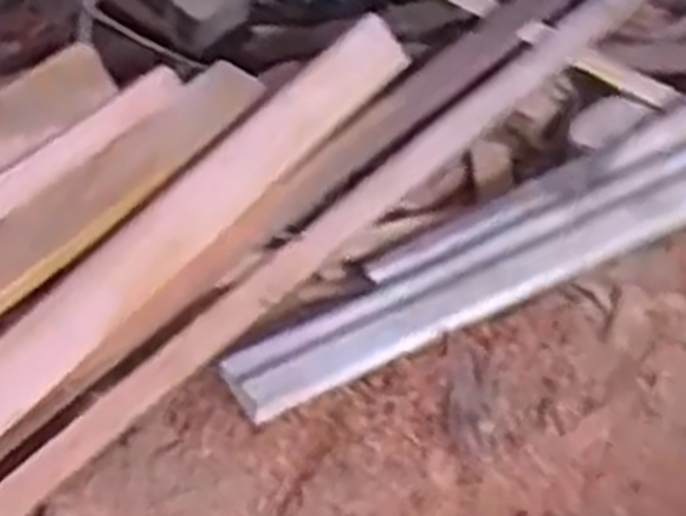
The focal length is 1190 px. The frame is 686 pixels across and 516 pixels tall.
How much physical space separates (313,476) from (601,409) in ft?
1.298

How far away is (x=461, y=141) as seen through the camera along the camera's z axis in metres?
1.915

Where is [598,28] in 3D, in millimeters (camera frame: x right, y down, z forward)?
(424, -387, 2086)

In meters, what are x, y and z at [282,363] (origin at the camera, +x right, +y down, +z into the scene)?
(-0.084, 0.144, 1.631)

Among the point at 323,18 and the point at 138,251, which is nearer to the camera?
the point at 138,251

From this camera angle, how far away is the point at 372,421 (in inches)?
62.81

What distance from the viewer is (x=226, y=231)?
1689 millimetres

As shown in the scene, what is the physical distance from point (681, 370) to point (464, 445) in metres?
0.336

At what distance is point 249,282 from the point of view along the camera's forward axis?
167.6 cm

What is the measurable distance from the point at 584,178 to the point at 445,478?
574mm

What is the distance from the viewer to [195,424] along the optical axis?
157.8 cm

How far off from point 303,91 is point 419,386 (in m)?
0.496

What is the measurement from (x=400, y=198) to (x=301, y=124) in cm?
18.9

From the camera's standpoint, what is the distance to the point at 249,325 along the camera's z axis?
1.643 meters

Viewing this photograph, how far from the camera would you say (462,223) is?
6.016 feet

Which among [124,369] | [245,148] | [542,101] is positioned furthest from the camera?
[542,101]

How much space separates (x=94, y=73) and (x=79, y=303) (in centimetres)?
32.7

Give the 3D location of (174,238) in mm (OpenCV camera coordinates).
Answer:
(-233, -26, 1638)

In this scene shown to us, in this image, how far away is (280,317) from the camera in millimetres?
1663

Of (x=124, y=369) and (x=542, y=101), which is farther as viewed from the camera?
(x=542, y=101)

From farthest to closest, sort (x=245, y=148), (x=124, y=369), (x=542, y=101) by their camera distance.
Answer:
1. (x=542, y=101)
2. (x=245, y=148)
3. (x=124, y=369)

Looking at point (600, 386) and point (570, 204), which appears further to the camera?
point (570, 204)

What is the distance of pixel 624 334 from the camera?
1718 mm
